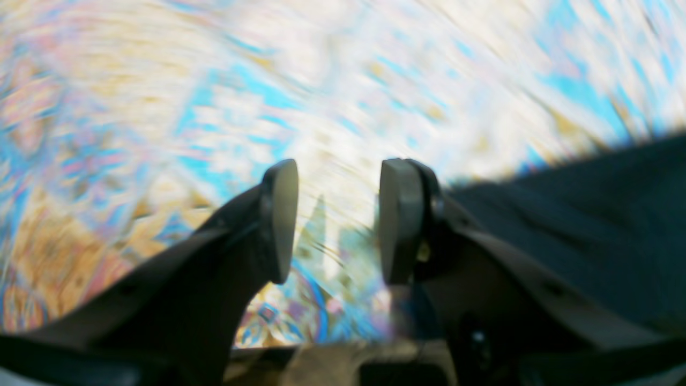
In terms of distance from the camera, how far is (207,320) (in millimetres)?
71

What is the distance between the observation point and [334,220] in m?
0.195

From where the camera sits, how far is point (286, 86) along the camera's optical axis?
0.194m

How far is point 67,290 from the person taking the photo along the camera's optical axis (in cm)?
24.3

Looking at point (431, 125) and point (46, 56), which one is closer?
point (431, 125)

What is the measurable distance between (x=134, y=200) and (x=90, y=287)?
8.8cm

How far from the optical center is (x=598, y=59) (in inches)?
6.34

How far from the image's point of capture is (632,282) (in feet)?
0.533

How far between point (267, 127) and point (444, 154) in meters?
0.118

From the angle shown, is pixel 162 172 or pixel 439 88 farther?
pixel 162 172

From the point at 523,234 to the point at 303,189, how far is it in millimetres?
139

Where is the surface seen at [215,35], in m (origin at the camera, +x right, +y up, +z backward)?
(-0.092, 0.111, -0.200)

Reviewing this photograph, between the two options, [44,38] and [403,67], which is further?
[44,38]

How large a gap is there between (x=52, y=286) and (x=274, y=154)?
0.775ft

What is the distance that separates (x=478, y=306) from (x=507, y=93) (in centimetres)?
14.6

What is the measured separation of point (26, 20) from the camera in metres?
0.226

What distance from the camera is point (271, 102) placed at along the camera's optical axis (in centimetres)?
19.7

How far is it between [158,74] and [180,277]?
20.9 centimetres

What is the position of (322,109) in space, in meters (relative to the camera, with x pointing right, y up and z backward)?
(-0.017, 0.057, -0.191)

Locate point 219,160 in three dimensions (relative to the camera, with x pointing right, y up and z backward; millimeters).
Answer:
(-92, 26, -207)

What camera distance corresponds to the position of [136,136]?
21.8cm
